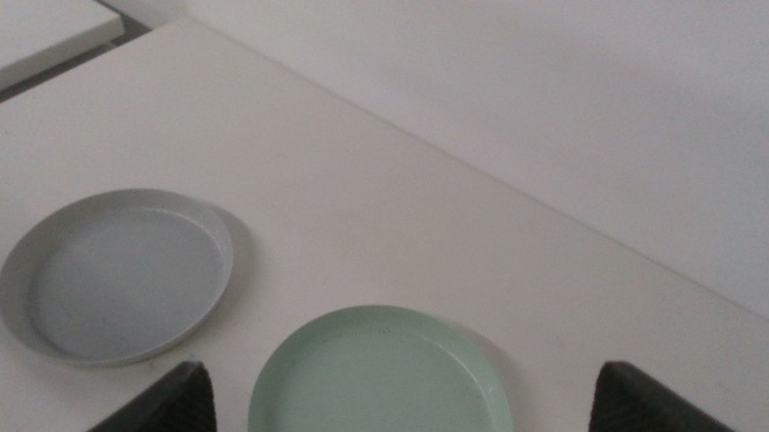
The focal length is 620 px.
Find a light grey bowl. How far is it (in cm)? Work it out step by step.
Position in the image: (117, 270)
Edges: (0, 277), (228, 277)
Span in pixels = 228 - 0 = 228 px
True span: about 18.6 cm
Depth = focal length * true span / span in pixels = 620 * 18.6 / 228 = 50.6 cm
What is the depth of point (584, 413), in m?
0.468
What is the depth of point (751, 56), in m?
0.412
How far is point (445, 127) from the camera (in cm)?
64.0
